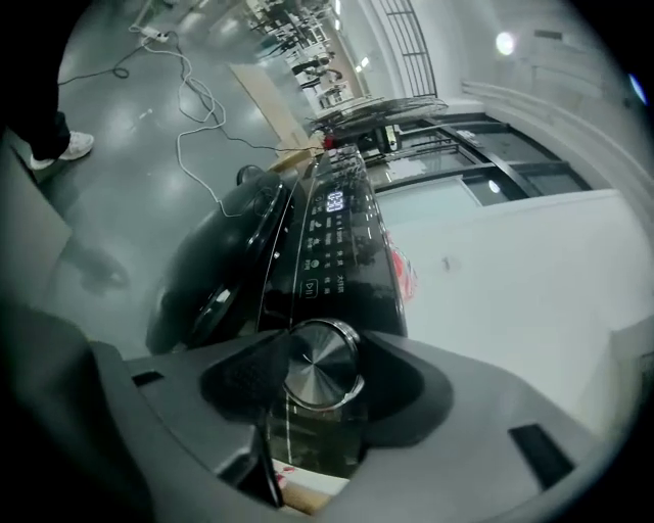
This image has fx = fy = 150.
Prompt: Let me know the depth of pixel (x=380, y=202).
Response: 67.2 inches.

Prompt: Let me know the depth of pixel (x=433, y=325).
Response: 25.6 inches.

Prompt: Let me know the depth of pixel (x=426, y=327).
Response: 26.0 inches.

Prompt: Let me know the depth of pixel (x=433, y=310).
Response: 27.1 inches.

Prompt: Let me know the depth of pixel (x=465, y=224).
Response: 32.2 inches.

